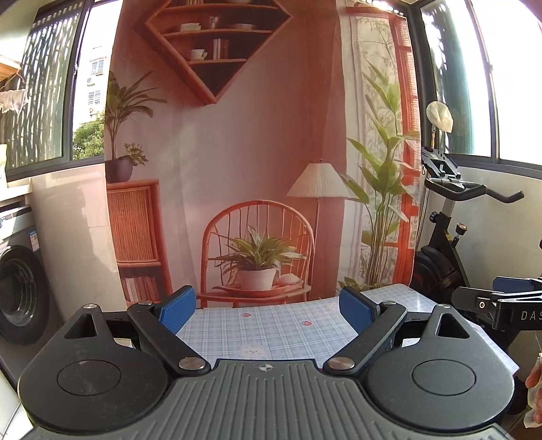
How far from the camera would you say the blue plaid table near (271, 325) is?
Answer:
27.4 in
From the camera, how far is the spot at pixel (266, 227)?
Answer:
35.2 in
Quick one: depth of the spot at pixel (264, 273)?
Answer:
36.9 in
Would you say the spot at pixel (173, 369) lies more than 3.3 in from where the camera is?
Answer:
no
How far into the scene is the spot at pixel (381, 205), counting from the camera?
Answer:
37.6 in
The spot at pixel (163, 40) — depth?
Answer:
25.9 in
